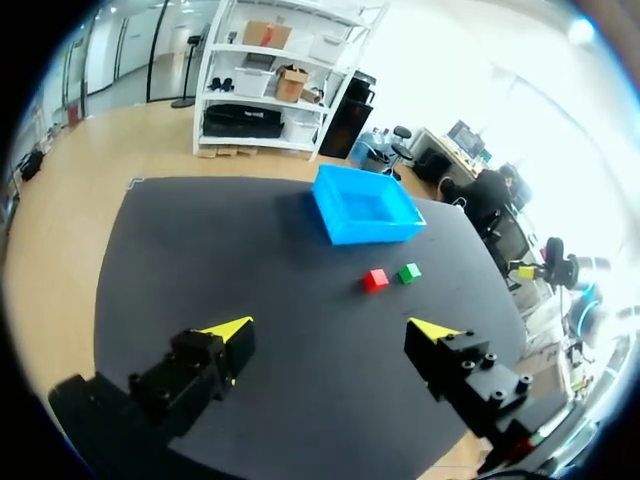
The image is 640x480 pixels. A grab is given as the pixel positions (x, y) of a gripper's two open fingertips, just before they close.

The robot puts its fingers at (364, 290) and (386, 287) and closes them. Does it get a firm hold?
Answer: Yes

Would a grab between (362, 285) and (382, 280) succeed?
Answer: Yes

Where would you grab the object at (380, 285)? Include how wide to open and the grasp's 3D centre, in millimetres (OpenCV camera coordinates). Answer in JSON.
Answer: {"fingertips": [[367, 265], [385, 300]], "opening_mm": 75, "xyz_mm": [86, 69, 375]}

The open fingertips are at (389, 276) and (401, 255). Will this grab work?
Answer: No

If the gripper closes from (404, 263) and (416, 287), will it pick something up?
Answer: Yes

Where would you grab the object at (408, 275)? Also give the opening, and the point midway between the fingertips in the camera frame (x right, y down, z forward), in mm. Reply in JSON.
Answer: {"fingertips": [[394, 267], [418, 284]], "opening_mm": 66, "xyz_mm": [162, 66, 416]}

